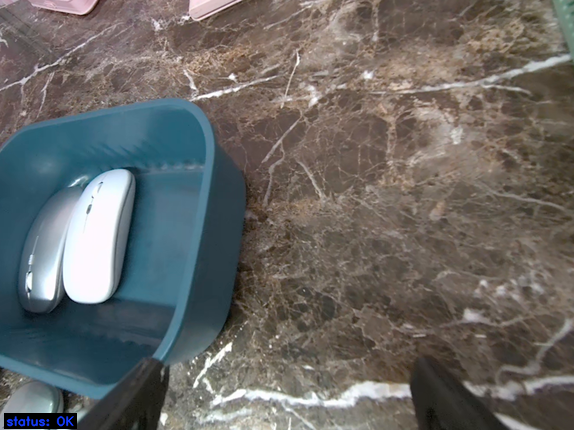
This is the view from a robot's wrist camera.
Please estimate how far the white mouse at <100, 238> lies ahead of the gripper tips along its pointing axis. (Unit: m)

approximately 0.139 m

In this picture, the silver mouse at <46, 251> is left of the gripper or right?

left

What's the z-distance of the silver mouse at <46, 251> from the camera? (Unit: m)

approximately 0.255 m

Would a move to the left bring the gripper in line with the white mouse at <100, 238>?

yes

